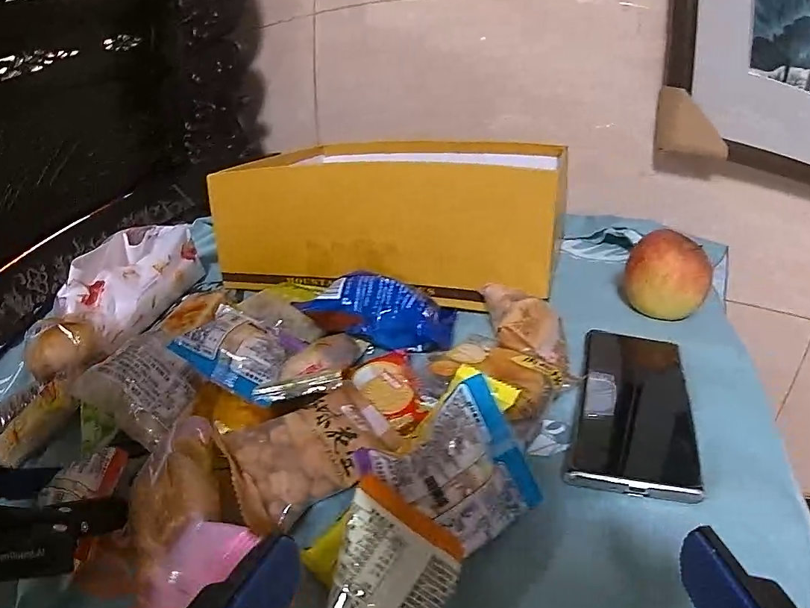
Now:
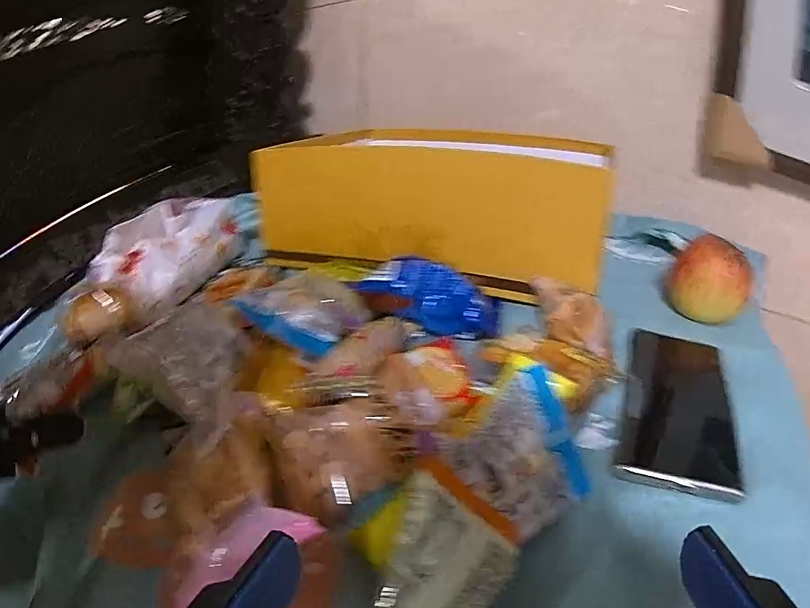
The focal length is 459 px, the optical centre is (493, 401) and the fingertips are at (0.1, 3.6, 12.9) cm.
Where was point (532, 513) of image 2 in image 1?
[477, 526]
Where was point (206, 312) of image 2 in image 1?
[164, 340]
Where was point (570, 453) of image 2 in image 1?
[519, 462]
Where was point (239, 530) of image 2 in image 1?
[189, 552]
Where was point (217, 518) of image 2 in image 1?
[166, 540]
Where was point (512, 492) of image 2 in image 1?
[457, 506]
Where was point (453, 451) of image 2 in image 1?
[395, 469]
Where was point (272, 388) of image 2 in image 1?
[225, 412]
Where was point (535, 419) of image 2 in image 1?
[478, 431]
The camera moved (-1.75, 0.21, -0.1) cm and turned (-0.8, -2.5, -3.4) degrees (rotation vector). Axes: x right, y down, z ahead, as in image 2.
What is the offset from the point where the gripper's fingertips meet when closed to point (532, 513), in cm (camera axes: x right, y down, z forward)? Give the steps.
In image 1: (477, 526)
Lens distortion: small
With the camera's turn undone = (477, 526) rotated by (0.8, 2.5, 3.4) degrees = (490, 518)
Disparity in x = 490 - 532 = -42 px
Pixels from centre = 490 - 493 = -3 px
Depth = (focal length × move right - pixels from centre × move ahead) / disparity = (459 × (-1.75) - (-3) × (-0.1)) / (-42) = (-803.25 - 0.3) / (-42) = -803.55 / (-42) = 19.1 cm
Right of the camera ≈ 1.7 cm
Down from the camera ≈ 4.8 cm
From the fingertips = (right, down, depth) - fingertips = (1.7, 4.8, 19.1) - (0.1, 3.6, 12.9) = (1.6, 1.2, 6.2) cm
Is that point where the fingertips would close? no
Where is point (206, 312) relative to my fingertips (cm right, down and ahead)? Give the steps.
In image 1: (164, 340)
Lens distortion: too large to triangulate
Depth ≈ 24.0 cm
Right of the camera ≈ -17.7 cm
Down from the camera ≈ -5.5 cm
From the fingertips = (right, down, depth) - fingertips = (-17.7, -5.5, 24.0) - (0.1, 3.6, 12.9) = (-17.8, -9.1, 11.1) cm
Is that point where the fingertips would close? no
